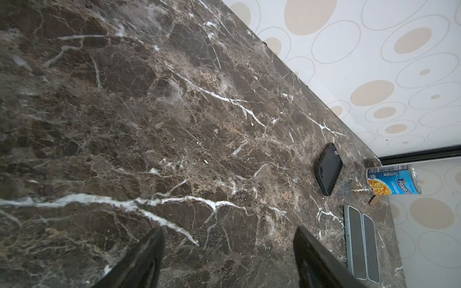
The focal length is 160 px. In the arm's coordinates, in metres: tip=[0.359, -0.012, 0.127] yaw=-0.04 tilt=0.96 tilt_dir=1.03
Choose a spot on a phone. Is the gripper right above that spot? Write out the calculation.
Phone: at (329, 166)
Going straight down, the gripper lands at: (169, 221)
Gap right in the picture: about 0.398 m
Gap up in the picture: about 0.104 m
Picture right, in the arm's axes = (cos(yaw), sin(yaw)) = (cos(-0.04), sin(-0.04)) = (0.999, -0.040)
Picture up, in the arm's axes = (-sin(yaw), cos(yaw)) = (0.040, 0.999)
Move = gap right * picture right + gap up * picture up = 0.398 * (0.999, -0.040) + 0.104 * (0.040, 0.999) = (0.402, 0.088) m
Target = tip + move = (0.359, -0.012) + (0.402, 0.088) = (0.761, 0.076) m
Distance to move = sqrt(0.402^2 + 0.088^2) = 0.412 m
Lined up (within 0.02 m)? 0.412 >= 0.02, so no
